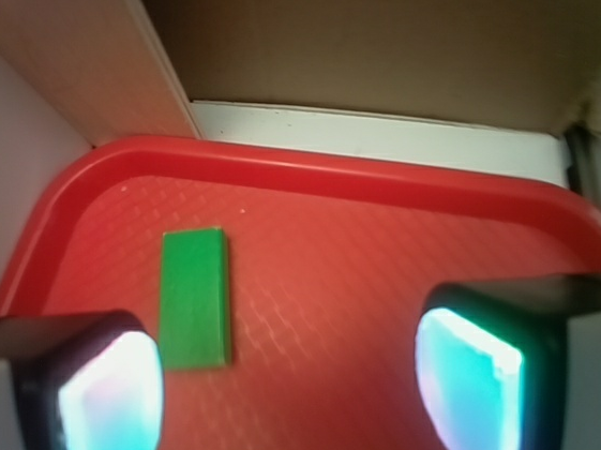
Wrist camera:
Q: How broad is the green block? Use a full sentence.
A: The green block is roughly 1.3 in across.
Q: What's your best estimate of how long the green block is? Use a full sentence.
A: Taking its longest dimension, the green block measures about 2.5 in.
